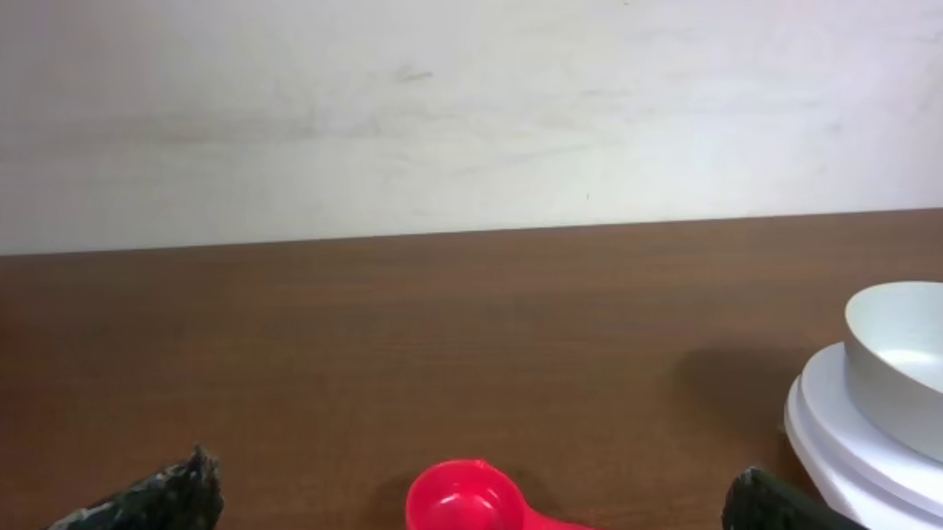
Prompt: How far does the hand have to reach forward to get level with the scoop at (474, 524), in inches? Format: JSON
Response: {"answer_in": 5.1}

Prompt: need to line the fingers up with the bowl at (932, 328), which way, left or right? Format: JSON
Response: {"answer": "right"}

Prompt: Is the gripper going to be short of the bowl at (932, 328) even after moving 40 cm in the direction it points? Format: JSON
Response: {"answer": false}

